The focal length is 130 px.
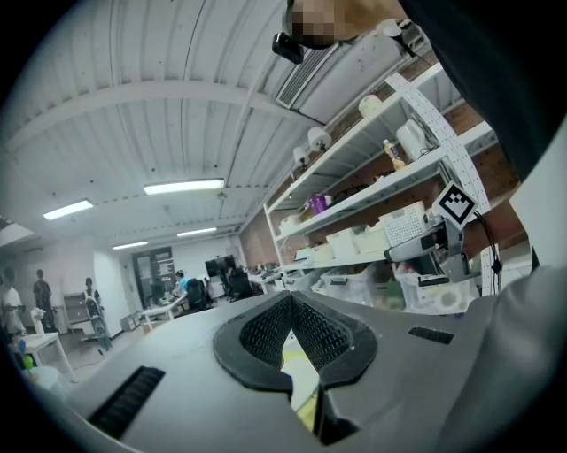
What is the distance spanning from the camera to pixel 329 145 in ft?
3.086

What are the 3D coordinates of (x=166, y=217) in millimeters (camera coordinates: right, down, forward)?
(-2647, -175, 2344)

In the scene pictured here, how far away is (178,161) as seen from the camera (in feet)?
4.745

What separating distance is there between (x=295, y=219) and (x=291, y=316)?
1.259m

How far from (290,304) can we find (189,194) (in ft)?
7.183

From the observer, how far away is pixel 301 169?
1196mm

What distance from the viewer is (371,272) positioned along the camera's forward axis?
908 millimetres

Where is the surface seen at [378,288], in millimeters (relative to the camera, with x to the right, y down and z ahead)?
(682, 478, 834)

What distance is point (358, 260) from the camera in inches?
33.81

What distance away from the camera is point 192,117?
3.425 ft

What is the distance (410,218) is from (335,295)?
0.960 metres

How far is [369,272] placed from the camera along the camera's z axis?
0.908 m

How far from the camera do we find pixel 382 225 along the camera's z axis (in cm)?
73.7

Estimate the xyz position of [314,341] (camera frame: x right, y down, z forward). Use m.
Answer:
(0.019, 0.082, 0.077)

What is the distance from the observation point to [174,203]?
2.142m
